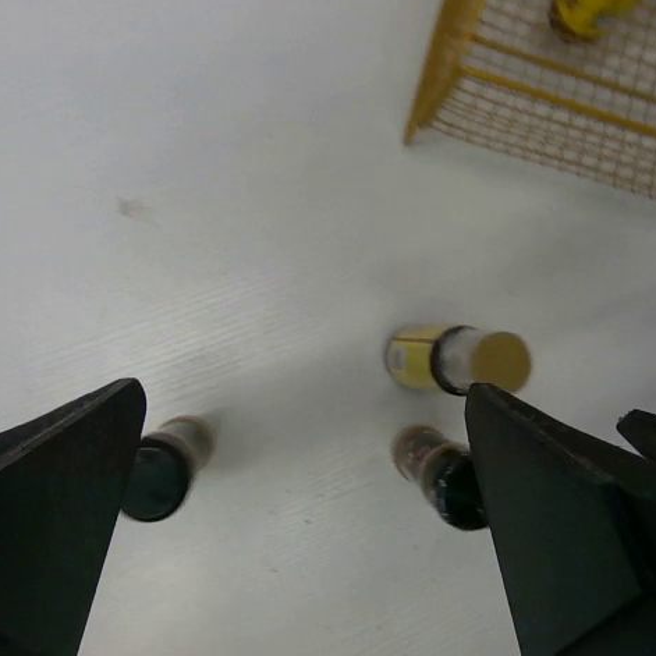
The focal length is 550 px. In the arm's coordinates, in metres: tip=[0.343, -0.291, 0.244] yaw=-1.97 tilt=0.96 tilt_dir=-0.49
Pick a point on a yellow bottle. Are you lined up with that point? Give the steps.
Yellow bottle: at (578, 9)
Going straight down, the gripper lands at: (275, 378)
Error right in the image ~ 0.183 m
Error up in the image ~ 0.232 m
Image right, in the arm's axes = (cos(yaw), sin(yaw)) = (cos(-1.97), sin(-1.97)) = (-0.389, -0.921)
Image up, in the arm's axes = (-sin(yaw), cos(yaw)) = (0.921, -0.389)
Move = error right * image right + error up * image up = 0.183 * (-0.389, -0.921) + 0.232 * (0.921, -0.389) = (0.142, -0.259) m
New position = tip + move = (0.343, -0.291) + (0.142, -0.259) = (0.485, -0.550) m
Distance to move = sqrt(0.142**2 + (-0.259)**2) = 0.295 m
Lined up (within 0.02 m)? 0.295 >= 0.02, so no
